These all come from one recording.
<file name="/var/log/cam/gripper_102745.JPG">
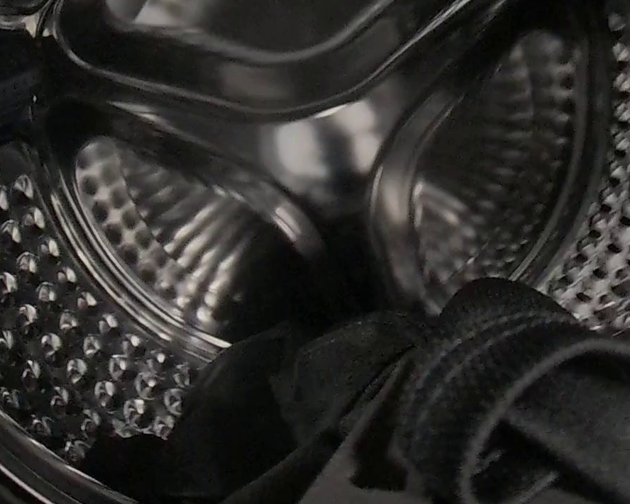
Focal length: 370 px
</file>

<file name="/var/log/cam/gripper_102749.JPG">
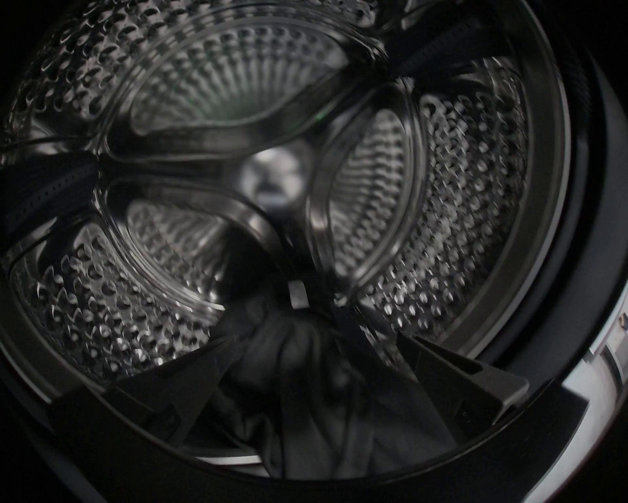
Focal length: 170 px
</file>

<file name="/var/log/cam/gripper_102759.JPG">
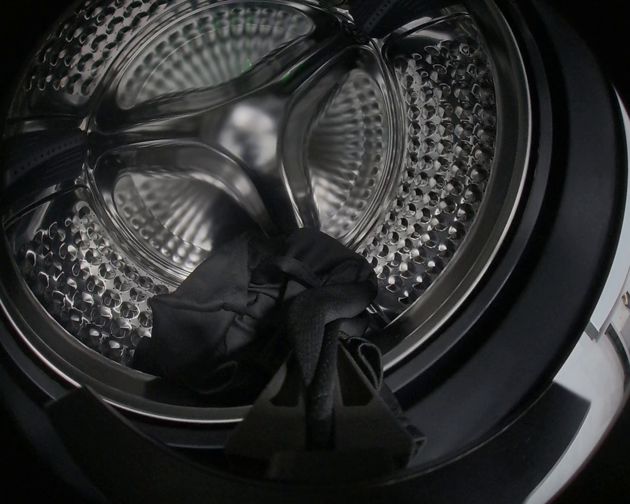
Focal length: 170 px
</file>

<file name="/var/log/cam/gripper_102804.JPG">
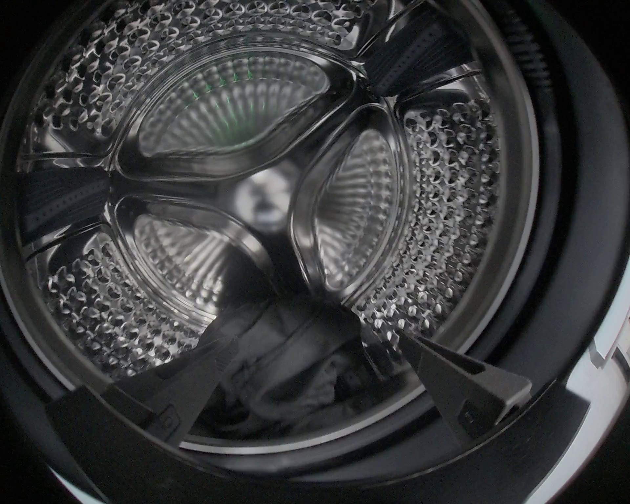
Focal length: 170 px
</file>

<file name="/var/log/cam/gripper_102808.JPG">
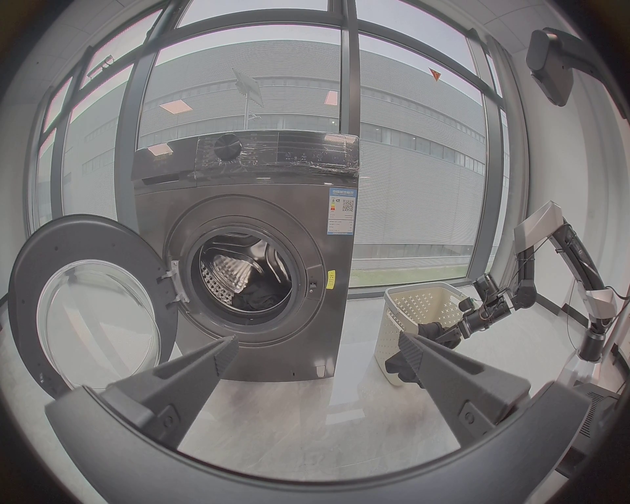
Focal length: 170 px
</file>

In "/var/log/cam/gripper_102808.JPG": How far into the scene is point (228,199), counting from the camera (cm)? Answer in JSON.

{"estimate_cm": 35.4}

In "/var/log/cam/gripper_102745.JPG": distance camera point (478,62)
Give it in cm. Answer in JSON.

{"estimate_cm": 23.8}

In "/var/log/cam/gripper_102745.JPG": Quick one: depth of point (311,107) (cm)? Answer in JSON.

{"estimate_cm": 24.3}

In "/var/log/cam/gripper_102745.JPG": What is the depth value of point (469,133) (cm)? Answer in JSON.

{"estimate_cm": 28.0}

